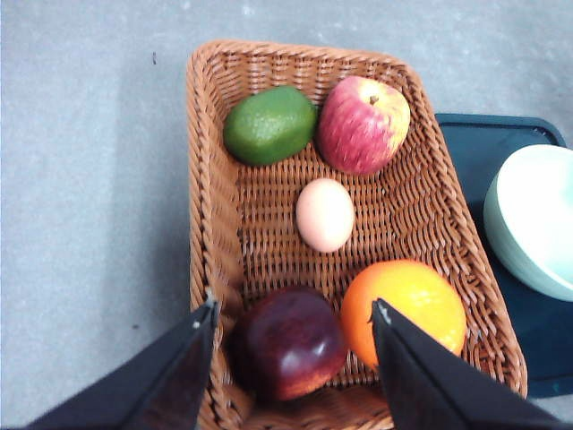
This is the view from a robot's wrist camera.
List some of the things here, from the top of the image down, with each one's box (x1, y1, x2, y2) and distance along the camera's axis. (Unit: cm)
brown wicker basket: [187, 40, 526, 429], 30.6 cm
red apple: [318, 76, 410, 174], 29.9 cm
green avocado: [224, 86, 317, 166], 30.1 cm
dark blue tray: [436, 114, 573, 398], 42.0 cm
light green bowl: [483, 145, 573, 301], 38.1 cm
orange fruit: [341, 260, 466, 369], 25.1 cm
red apple: [227, 288, 347, 400], 22.2 cm

